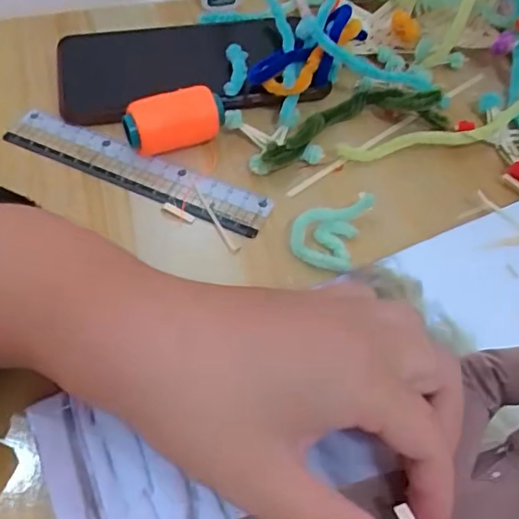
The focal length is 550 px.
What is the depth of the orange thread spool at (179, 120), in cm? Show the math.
Opposite edges: (126, 133), (222, 109)
True size ≈ 5.6 cm
Apparent size = √((222 − 126)² + (133 − 109)²) = 99 px
Distance = focal length × true size ÷ apparent size = 550 × 5.6 ÷ 99 = 31.1 cm
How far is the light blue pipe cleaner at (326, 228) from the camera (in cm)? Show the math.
Opposite edges: (292, 253), (373, 195)
True size ≈ 5.2 cm
Apparent size = √((373 − 292)² + (253 − 195)²) = 100 px
Distance = focal length × true size ÷ apparent size = 550 × 5.2 ÷ 100 = 28.6 cm
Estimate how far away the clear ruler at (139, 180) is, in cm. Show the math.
Opposite edges: (16, 124), (264, 220)
True size ≈ 14.9 cm
Apparent size = √((264 − 16)² + (220 − 124)²) = 266 px
Distance = focal length × true size ÷ apparent size = 550 × 14.9 ÷ 266 = 30.8 cm
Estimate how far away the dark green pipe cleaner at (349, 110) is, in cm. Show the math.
Opposite edges: (250, 164), (445, 115)
True size ≈ 11.8 cm
Apparent size = √((445 − 250)² + (164 − 115)²) = 201 px
Distance = focal length × true size ÷ apparent size = 550 × 11.8 ÷ 201 = 32.3 cm
